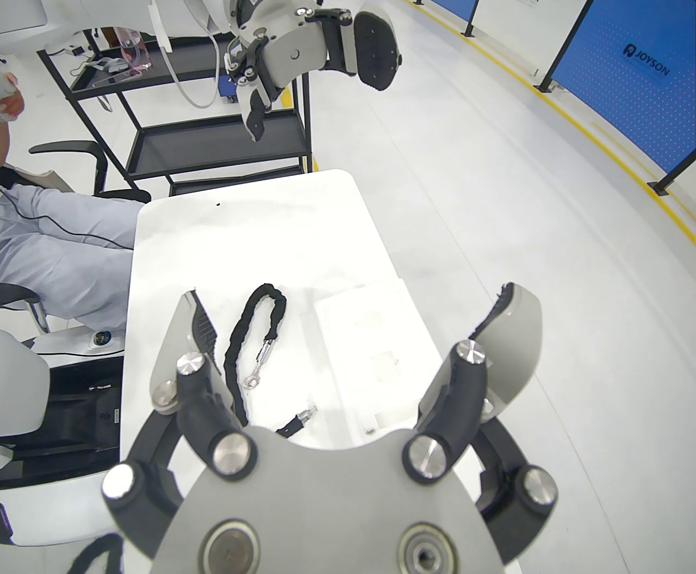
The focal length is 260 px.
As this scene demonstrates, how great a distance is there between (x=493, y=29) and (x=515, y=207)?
8.246 ft

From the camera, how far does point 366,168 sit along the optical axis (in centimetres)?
171.3

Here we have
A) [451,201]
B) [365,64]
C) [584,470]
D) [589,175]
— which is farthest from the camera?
[589,175]

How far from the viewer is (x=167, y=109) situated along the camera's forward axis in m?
1.969

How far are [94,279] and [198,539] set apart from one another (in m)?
0.878

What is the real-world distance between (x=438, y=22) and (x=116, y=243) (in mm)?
4491

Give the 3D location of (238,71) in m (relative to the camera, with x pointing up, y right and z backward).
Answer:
(0.182, -0.088, -0.219)

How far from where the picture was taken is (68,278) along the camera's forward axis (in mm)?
637

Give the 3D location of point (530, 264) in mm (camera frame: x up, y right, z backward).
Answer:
(70, 1053, -1374)

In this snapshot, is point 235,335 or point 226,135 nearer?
point 235,335

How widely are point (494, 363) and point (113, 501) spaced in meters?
0.111

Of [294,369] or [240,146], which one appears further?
[240,146]

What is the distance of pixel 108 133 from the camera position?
185.1 cm

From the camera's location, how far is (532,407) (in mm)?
1022

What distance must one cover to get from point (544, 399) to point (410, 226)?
3.389 feet

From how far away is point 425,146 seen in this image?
1852 mm

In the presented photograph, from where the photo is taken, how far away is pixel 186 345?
0.093 meters

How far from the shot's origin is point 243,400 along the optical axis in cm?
47.3

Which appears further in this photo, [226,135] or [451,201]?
[451,201]

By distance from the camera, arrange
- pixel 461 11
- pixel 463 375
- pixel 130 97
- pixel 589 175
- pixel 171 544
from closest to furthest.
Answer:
pixel 171 544
pixel 463 375
pixel 589 175
pixel 130 97
pixel 461 11

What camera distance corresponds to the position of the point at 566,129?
2085mm

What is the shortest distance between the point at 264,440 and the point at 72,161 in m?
2.718

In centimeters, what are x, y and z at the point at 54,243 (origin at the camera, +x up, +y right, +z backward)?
(9.5, -77.3, -65.8)
